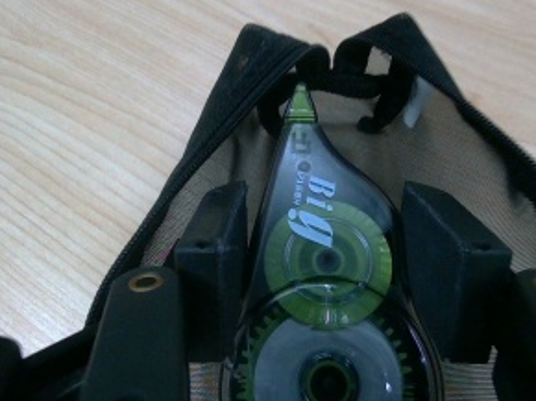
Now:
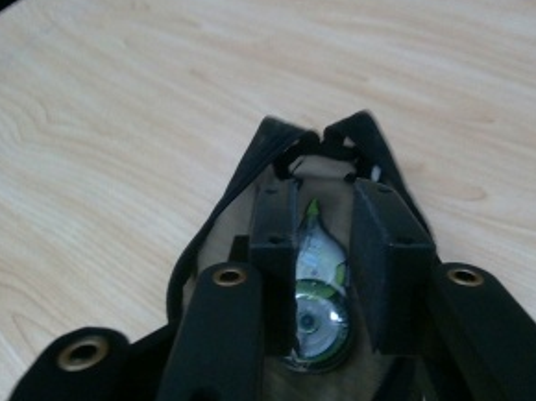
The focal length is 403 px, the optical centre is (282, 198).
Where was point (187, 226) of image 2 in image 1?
[148, 173]
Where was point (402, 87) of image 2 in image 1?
out of view
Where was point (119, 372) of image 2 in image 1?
on the gripper
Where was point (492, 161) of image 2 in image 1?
out of view
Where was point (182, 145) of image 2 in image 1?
[140, 60]
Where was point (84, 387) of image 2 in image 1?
on the gripper
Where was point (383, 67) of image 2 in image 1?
out of view
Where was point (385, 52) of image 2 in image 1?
out of view
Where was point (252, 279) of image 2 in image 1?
on the gripper
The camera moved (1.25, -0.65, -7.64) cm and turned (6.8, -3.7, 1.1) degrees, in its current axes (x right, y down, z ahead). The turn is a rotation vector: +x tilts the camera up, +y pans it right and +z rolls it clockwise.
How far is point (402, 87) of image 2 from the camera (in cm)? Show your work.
In image 1: out of view, so can't triangulate
Depth ~ 31.2 cm
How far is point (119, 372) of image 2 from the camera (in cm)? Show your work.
In image 1: it moves with the camera, so can't triangulate
Depth ~ 5.7 cm
